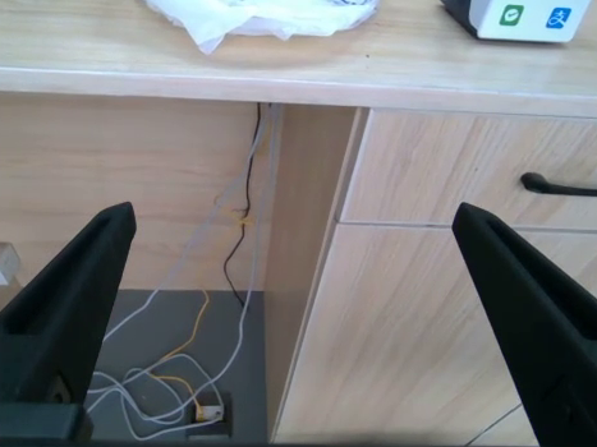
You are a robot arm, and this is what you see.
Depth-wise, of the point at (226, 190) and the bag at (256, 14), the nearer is the bag at (256, 14).
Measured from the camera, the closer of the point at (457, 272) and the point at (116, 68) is the point at (116, 68).
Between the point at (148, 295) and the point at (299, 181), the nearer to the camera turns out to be the point at (299, 181).
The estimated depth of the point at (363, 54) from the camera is 37.5 cm.
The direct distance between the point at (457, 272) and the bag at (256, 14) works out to 36.6 cm.
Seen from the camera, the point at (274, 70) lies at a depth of 33.3 cm.
